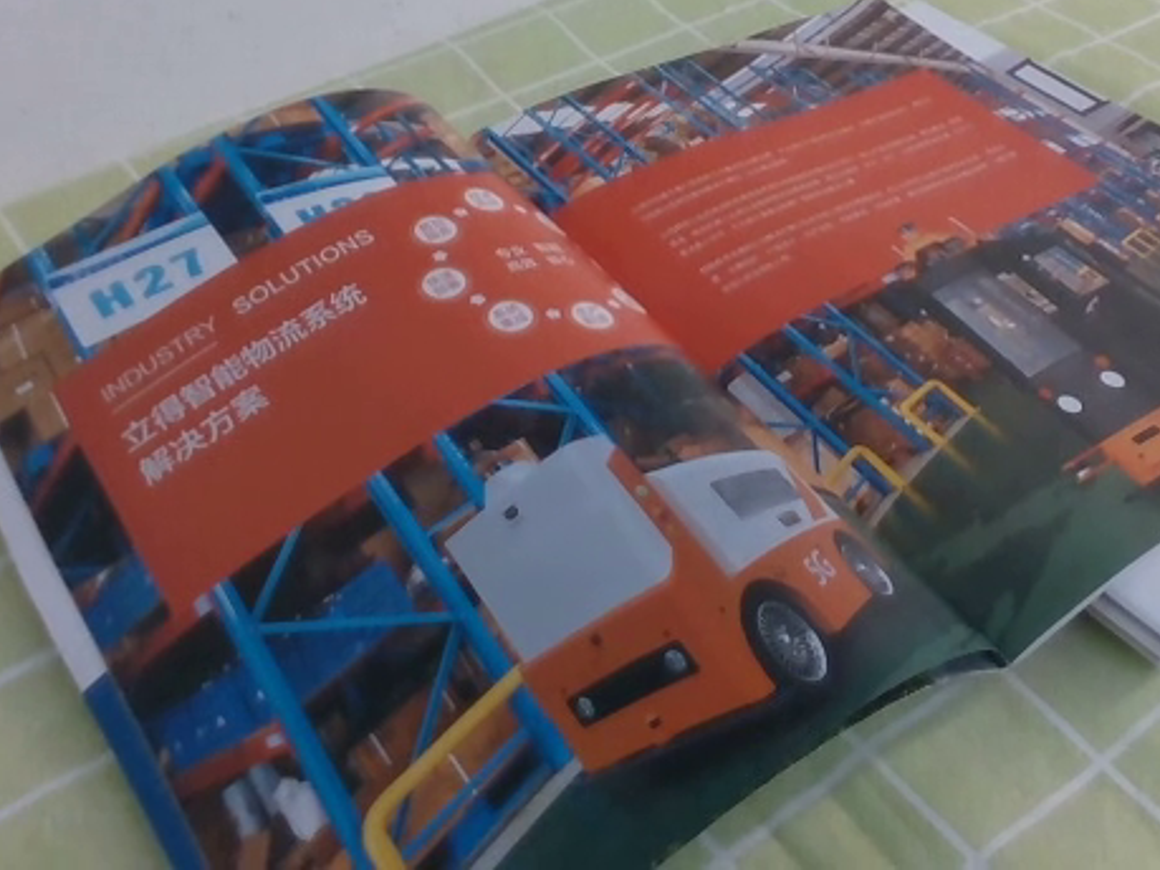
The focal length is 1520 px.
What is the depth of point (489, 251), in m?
0.484
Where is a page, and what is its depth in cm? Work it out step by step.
Position in the image: (403, 552)
Edge pixels: (96, 712), (674, 344)
Size in the image = √((674 - 96)² + (712 - 344)²) = 685 px
Real size ≈ 18.6 cm
Depth = focal length · real size / size in the image = 1520 · 18.6 / 685 = 41.3 cm
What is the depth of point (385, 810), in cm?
35.9
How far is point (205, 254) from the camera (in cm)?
48.1
